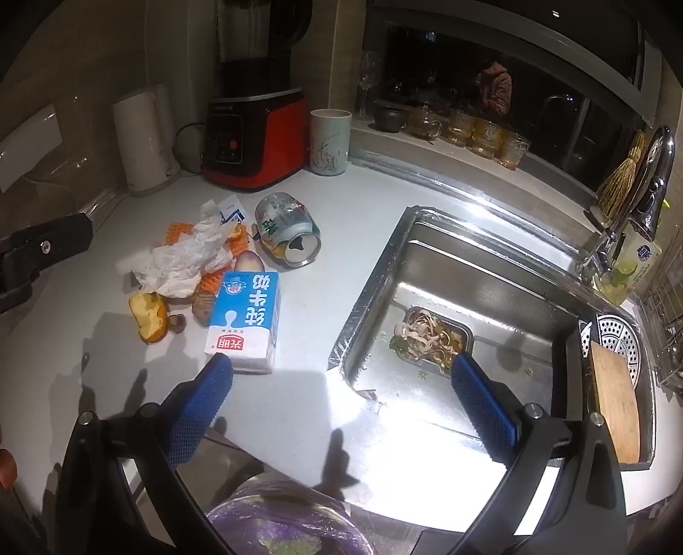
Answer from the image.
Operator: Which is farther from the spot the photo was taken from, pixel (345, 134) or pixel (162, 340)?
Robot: Farther: pixel (345, 134)
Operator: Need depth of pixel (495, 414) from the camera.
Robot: Approximately 2.8 inches.
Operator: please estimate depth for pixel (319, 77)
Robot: 18.2 inches from the camera.
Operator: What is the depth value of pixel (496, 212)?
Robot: 19.6 inches from the camera.
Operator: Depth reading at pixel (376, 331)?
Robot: About 20.1 inches.
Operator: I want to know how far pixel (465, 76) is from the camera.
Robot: 17.7 inches or so.
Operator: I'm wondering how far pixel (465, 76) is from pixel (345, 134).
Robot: That's roughly 14.5 inches.
